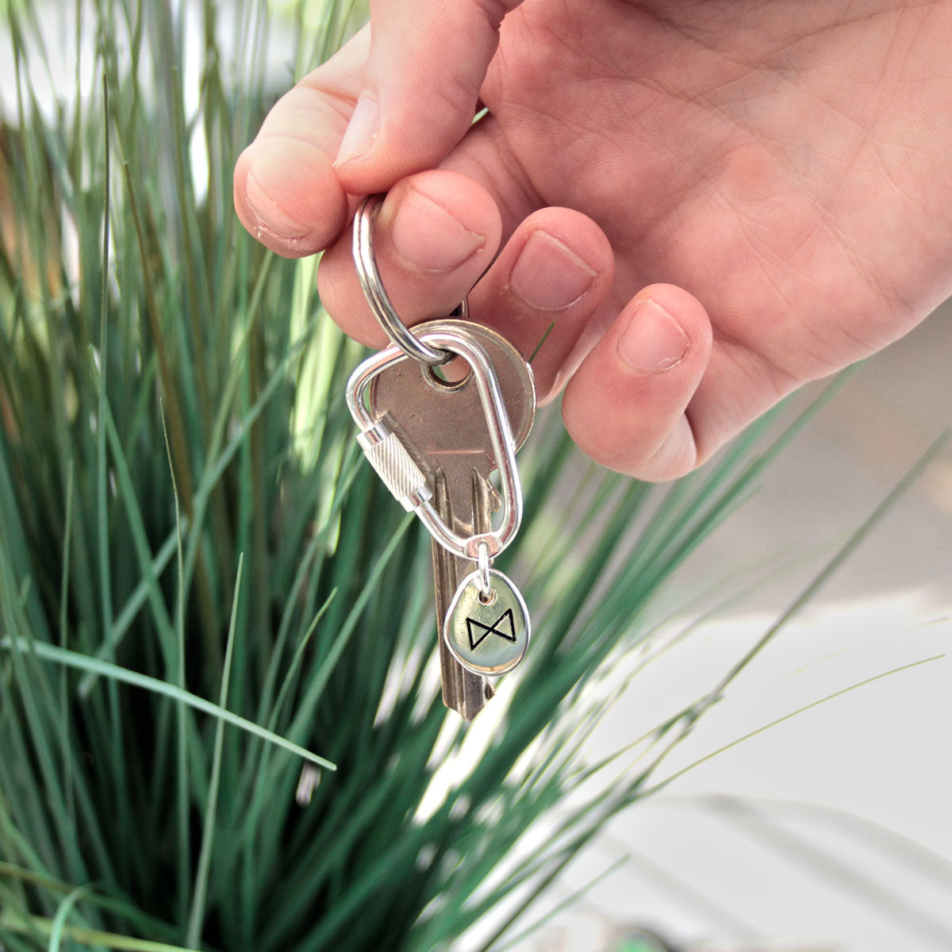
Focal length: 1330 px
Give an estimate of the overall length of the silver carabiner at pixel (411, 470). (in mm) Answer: Roughly 31 mm
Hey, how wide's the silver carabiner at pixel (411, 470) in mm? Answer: Roughly 19 mm
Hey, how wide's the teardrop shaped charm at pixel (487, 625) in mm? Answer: Roughly 12 mm
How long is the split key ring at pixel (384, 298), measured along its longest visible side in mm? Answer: Roughly 23 mm
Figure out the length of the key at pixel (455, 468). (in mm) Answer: Roughly 58 mm
